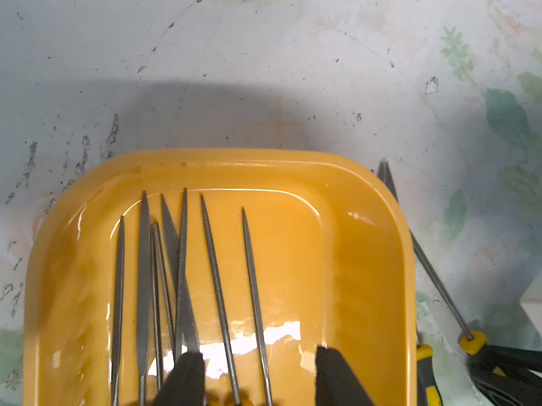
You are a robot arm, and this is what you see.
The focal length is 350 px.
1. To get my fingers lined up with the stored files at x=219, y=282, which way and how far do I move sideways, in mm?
23 mm to the left or so.
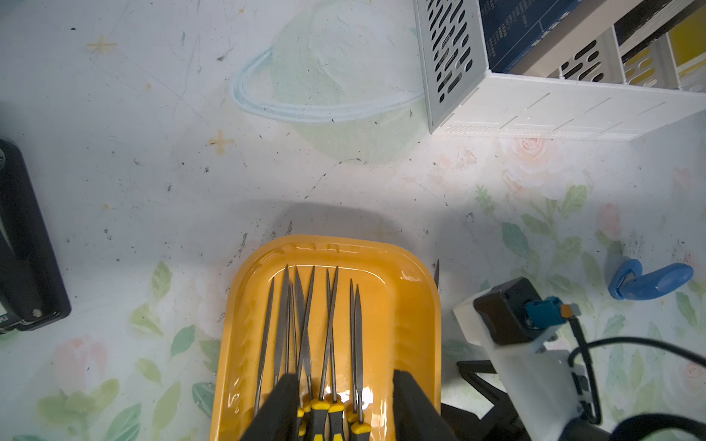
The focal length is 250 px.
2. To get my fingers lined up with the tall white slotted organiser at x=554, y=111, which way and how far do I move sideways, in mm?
232 mm to the right or so.
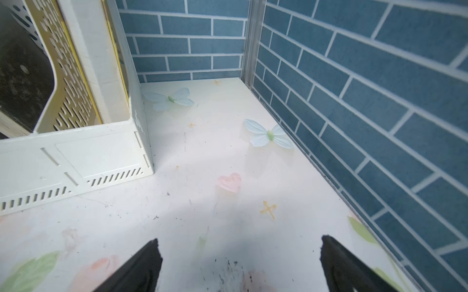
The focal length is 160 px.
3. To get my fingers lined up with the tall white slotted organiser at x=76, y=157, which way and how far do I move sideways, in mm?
179 mm to the left or so.
